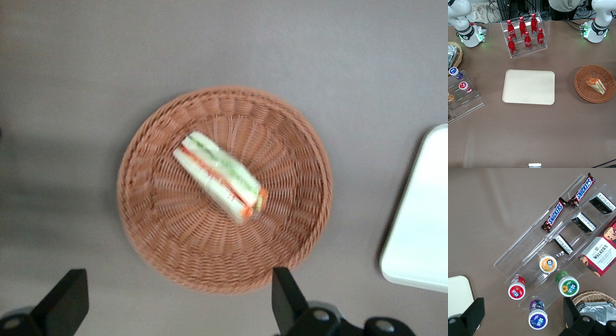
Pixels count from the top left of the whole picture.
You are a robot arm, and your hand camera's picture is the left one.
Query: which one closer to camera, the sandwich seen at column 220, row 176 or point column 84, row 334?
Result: the sandwich seen at column 220, row 176
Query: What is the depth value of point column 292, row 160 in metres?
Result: approx. 0.477 m
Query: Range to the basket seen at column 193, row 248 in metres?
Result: approx. 0.487 m
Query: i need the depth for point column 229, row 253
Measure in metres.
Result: approx. 0.495 m
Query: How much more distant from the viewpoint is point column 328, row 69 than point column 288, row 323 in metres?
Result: approx. 0.343 m
